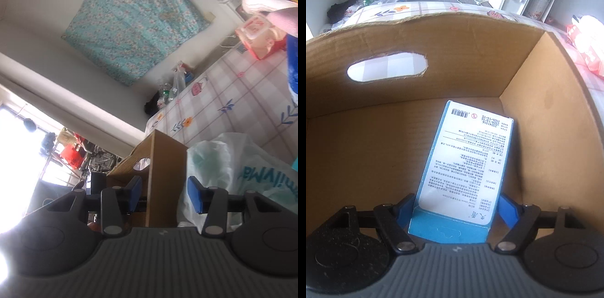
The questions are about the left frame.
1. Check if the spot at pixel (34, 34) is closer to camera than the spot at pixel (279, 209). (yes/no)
No.
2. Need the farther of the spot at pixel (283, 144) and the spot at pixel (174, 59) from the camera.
The spot at pixel (174, 59).
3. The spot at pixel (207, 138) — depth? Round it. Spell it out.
Forty-four centimetres.
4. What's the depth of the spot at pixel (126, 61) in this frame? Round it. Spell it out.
One hundred seventy-four centimetres.
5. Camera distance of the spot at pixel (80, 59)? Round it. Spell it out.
One hundred seventy-five centimetres.
